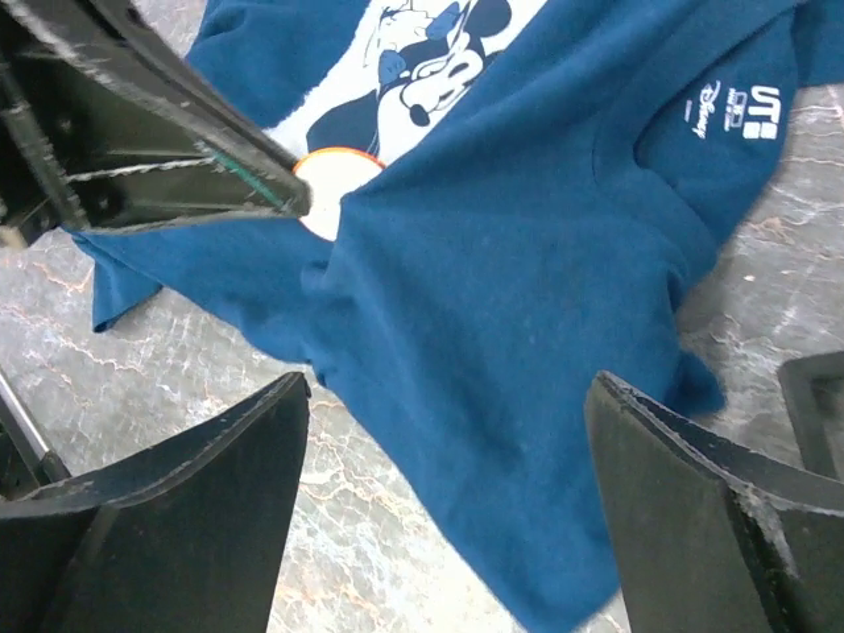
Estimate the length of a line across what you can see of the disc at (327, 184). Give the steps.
True span ≈ 3.4 cm
Opposite edges: (302, 220), (352, 149)
Span in the image = √((352 − 302)² + (220 − 149)²) = 87 px
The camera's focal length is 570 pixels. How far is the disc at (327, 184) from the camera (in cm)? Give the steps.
Depth = focal length × true span ÷ span in the image = 570 × 3.4 ÷ 87 = 22.3 cm
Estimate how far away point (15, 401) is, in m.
0.453
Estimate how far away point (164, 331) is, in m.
0.382
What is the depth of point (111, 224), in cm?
20.8
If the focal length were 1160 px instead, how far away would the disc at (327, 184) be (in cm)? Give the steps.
Depth = focal length × true span ÷ span in the image = 1160 × 3.4 ÷ 87 = 45.3 cm
